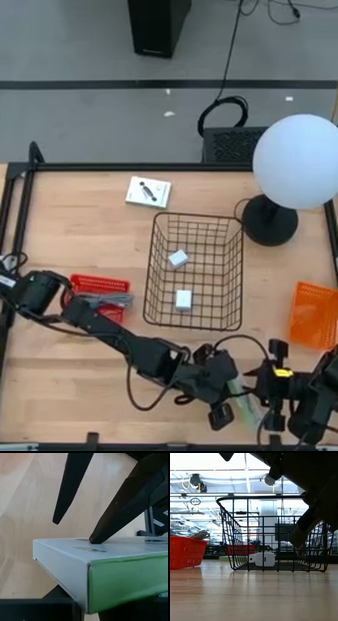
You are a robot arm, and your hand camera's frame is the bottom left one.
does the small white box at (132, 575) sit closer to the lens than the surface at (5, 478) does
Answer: Yes
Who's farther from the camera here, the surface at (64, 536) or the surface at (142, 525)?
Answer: The surface at (142, 525)
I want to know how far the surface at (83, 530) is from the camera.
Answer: 196 mm
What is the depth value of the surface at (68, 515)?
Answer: 197 mm
